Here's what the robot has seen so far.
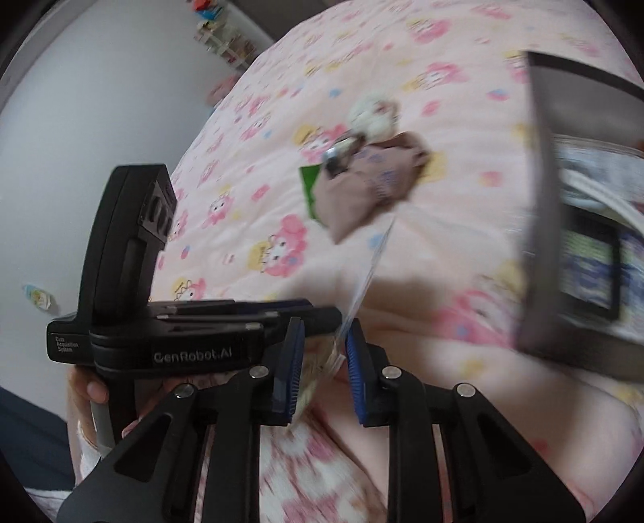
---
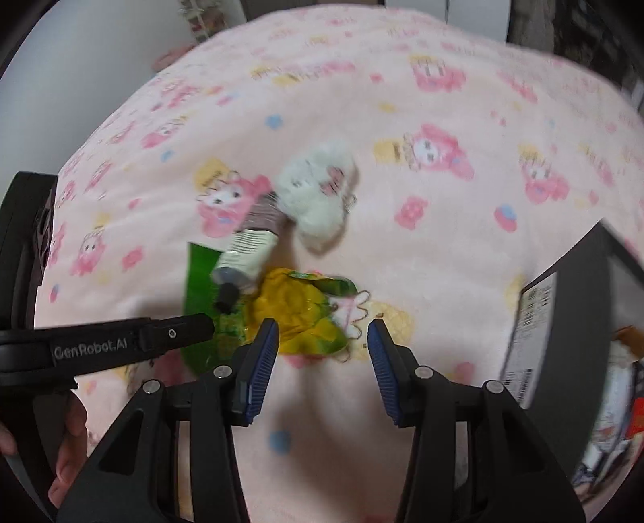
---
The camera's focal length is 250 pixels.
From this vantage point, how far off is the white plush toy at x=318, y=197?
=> ~7.3 in.
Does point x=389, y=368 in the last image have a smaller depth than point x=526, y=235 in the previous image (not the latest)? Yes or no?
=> Yes.
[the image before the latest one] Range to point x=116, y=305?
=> ~3.1 in.
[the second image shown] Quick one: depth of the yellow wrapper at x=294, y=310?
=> ~6.3 in.
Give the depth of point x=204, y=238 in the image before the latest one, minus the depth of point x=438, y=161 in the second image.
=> 7.9 in.
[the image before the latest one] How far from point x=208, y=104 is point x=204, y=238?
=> ~80.3 in.
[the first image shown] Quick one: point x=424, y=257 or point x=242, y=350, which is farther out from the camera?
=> Point x=424, y=257.
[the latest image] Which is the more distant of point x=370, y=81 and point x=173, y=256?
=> Point x=370, y=81.
